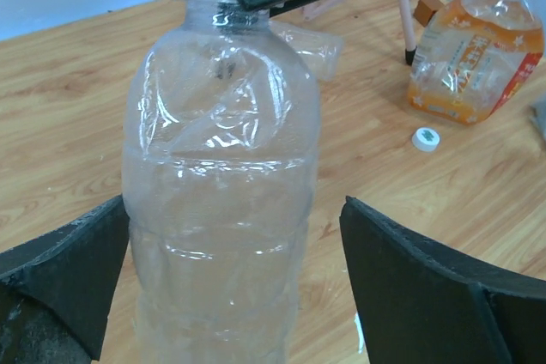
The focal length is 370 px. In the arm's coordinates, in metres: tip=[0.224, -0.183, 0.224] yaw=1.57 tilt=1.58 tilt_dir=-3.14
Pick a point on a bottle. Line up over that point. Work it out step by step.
Bottle: pixel (479, 54)
Spot straight below the gripper: (235, 205)
Offset right in the picture ≈ 0.277 m
Offset up in the picture ≈ 0.282 m
Picture right, in the arm's axes = (cos(yaw), sin(yaw)) = (cos(1.57), sin(1.57)) = (0.001, 1.000)
Picture up, in the arm's axes = (-sin(yaw), cos(yaw)) = (-1.000, 0.001)
Move = offset right · picture right + offset up · picture up = 0.277 · (0.001, 1.000) + 0.282 · (-1.000, 0.001) = (-0.282, 0.277) m
Target = tip + move = (0.224, -0.183) + (-0.282, 0.277) = (-0.058, 0.094) m
Distance to move = √((-0.282)² + 0.277²) = 0.395 m
Lined up before moving (within 0.02 m)? 0.395 ≥ 0.02, so no
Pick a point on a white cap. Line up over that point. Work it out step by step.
White cap: pixel (426, 138)
Spot straight below the gripper: (235, 205)
Offset right in the picture ≈ 0.241 m
Offset up in the picture ≈ 0.239 m
Picture right, in the arm's axes = (cos(yaw), sin(yaw)) = (cos(1.57), sin(1.57)) = (0.001, 1.000)
Picture up, in the arm's axes = (-sin(yaw), cos(yaw)) = (-1.000, 0.001)
Move = offset right · picture right + offset up · picture up = 0.241 · (0.001, 1.000) + 0.239 · (-1.000, 0.001) = (-0.239, 0.241) m
Target = tip + move = (0.224, -0.183) + (-0.239, 0.241) = (-0.015, 0.058) m
Distance to move = √((-0.239)² + 0.241²) = 0.339 m
Lined up before moving (within 0.02 m)? 0.339 ≥ 0.02, so no
